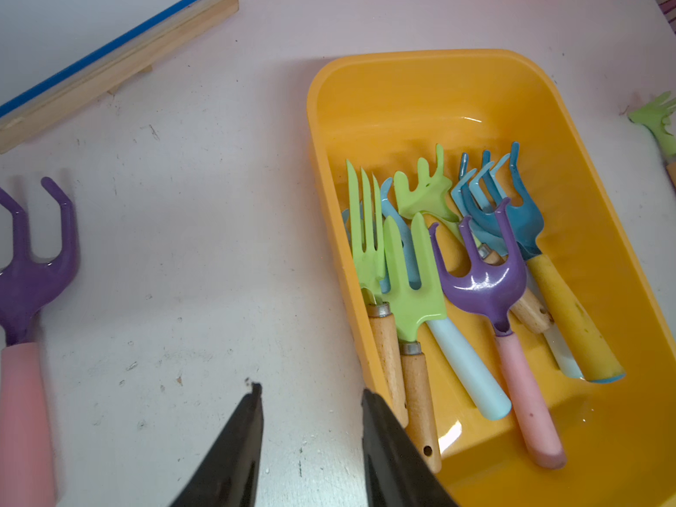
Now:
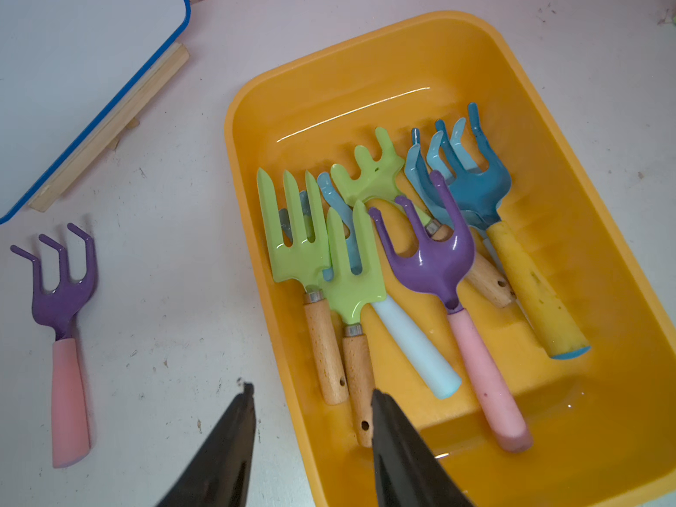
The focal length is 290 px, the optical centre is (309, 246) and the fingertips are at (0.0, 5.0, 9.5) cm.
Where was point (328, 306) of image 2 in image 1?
[394, 321]
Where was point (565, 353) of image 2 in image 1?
[607, 378]
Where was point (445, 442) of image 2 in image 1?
[485, 460]
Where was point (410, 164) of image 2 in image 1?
[457, 186]
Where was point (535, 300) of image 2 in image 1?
[580, 329]
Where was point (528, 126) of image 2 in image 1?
[570, 173]
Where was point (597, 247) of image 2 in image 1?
[624, 286]
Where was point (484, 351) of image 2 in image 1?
[530, 374]
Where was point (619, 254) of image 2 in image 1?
[646, 294]
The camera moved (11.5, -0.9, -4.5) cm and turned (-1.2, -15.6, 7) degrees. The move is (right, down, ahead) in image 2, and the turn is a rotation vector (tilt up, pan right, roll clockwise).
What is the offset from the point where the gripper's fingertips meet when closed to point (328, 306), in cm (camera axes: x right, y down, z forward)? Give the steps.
In image 1: (394, 321)
Lens distortion: small
With the camera's turn undone = (394, 321) rotated by (1.2, 15.6, -7) degrees = (499, 307)
Disparity in x = 499 - 328 = 171 px
Pixels from centre = 499 - 309 = 190 px
Depth = (focal length * move right - pixels from centre * move ahead) / disparity = (290 * 11.5 - 190 * (-4.5)) / 171 = (3335 - (-855)) / 171 = 4190 / 171 = 24.5 cm
Right of the camera: about 1.7 cm
Down from the camera: about 4.8 cm
From the fingertips = (right, down, depth) - fingertips = (1.7, 4.8, 24.5) - (0.0, 5.0, 9.5) = (1.7, -0.2, 15.0) cm
Between the fingers? no
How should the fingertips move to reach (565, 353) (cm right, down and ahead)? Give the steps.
In image 1: (607, 378)
Lens distortion: small
With the camera's turn undone = (607, 378) rotated by (1.2, 15.6, -7) degrees = (859, 370)
Disparity in x = 859 - 565 = 294 px
Pixels from centre = 859 - 309 = 550 px
Depth = (focal length * move right - pixels from centre * move ahead) / disparity = (290 * 11.5 - 550 * (-4.5)) / 294 = (3335 - (-2475)) / 294 = 5810 / 294 = 19.8 cm
Right of the camera: about 17.6 cm
Down from the camera: about 6.8 cm
From the fingertips = (right, down, depth) - fingertips = (17.6, 6.8, 19.8) - (0.0, 5.0, 9.5) = (17.6, 1.8, 10.3) cm
Between the fingers? no
